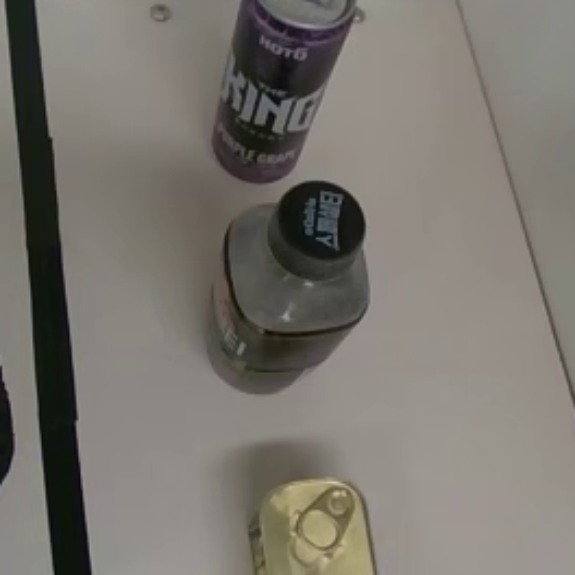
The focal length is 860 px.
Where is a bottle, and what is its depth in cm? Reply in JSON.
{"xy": [295, 277], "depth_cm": 37.4}
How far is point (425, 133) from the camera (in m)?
0.60
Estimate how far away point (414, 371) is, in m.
0.53
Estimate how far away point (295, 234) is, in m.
0.36
